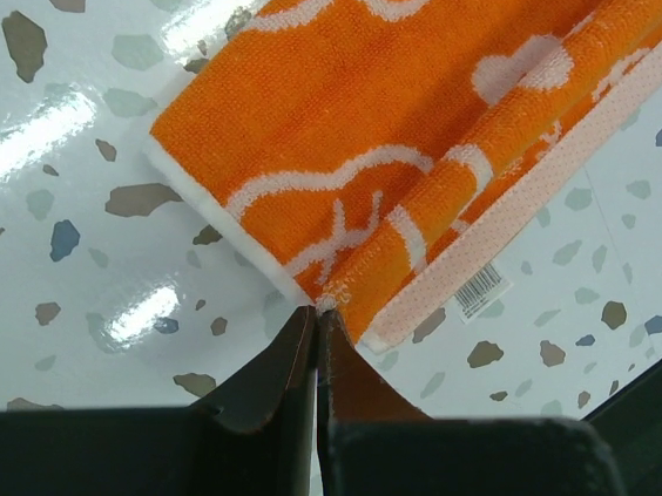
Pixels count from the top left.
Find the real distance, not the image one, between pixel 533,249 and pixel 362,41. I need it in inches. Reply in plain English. About 5.0in.
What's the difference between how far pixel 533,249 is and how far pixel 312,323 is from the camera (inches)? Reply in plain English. About 3.5in.
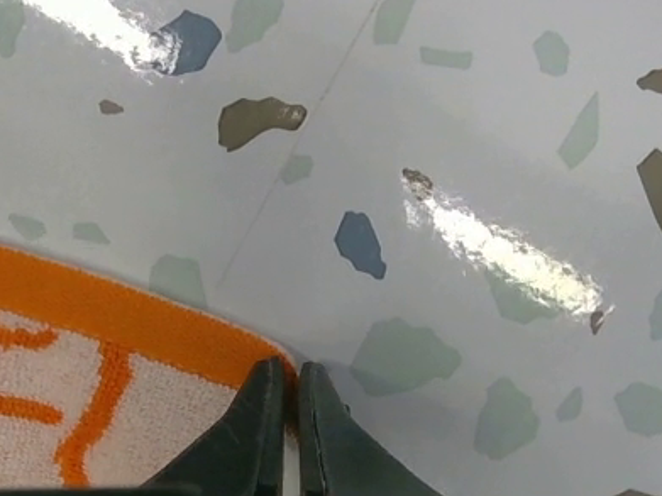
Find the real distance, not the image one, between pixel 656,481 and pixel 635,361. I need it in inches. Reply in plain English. About 1.2in.
